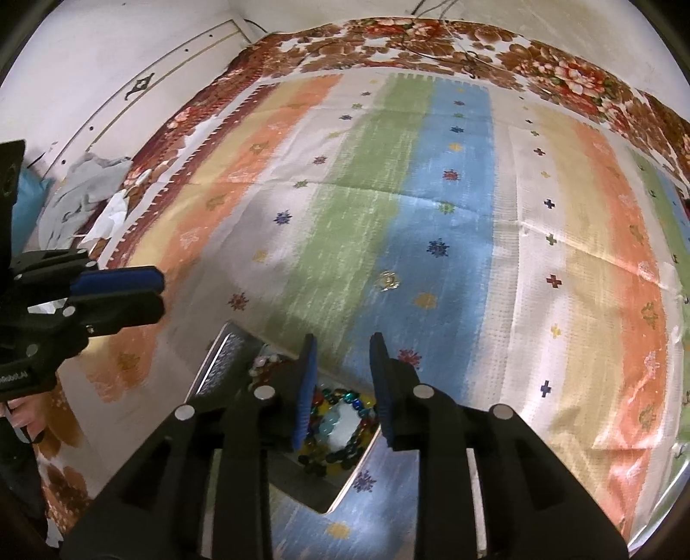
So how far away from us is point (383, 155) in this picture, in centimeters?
Maybe 34.3 cm.
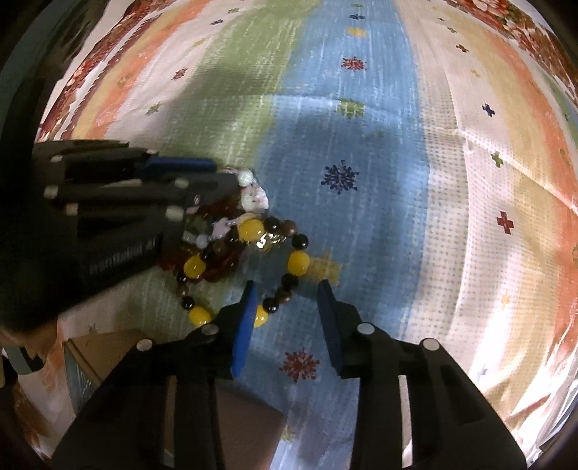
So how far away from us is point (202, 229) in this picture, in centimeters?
Maybe 14.2 cm.
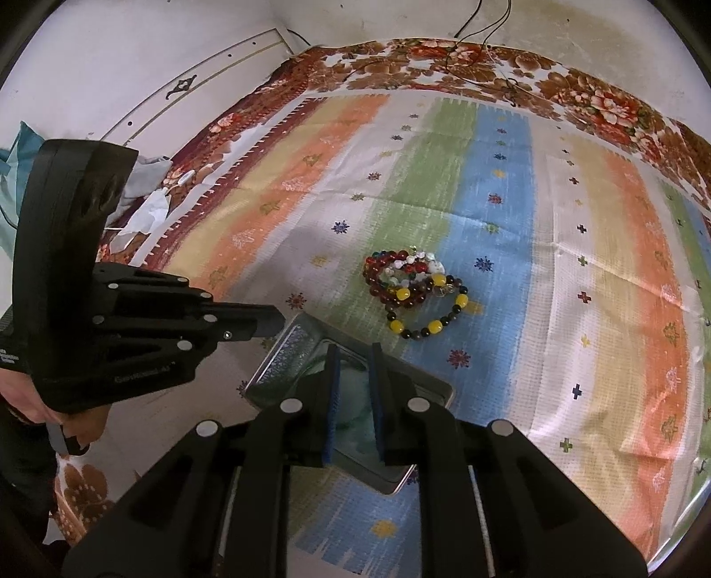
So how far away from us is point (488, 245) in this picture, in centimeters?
Maybe 30.2 cm.
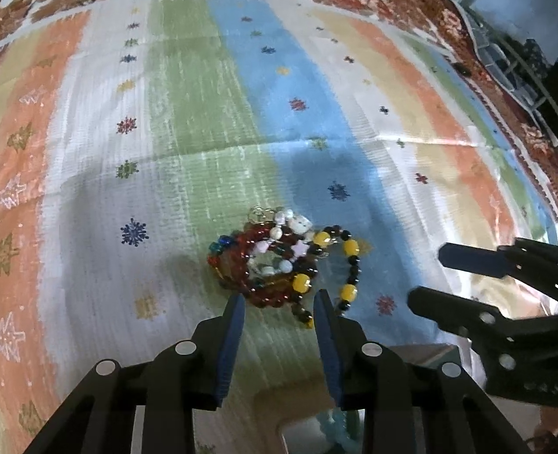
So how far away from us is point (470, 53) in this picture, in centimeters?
Maybe 73.1 cm.
